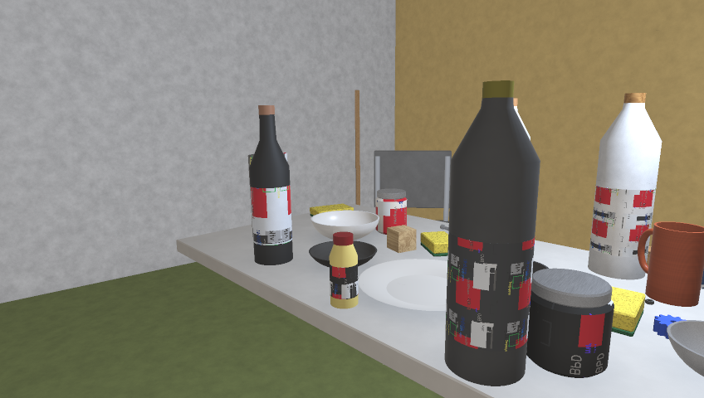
Question: Say the depth of the mug at pixel <673, 263>.
Options: 379 mm | 616 mm
Answer: 616 mm

Question: which one closer to camera, the bottle at pixel <344, 271> or the jar at pixel <569, 322>?
Options: the bottle | the jar
Answer: the jar

Question: Camera-to-pixel <56, 325> range?
Options: 2186 mm | 4596 mm | 9662 mm | 1040 mm
Answer: 2186 mm

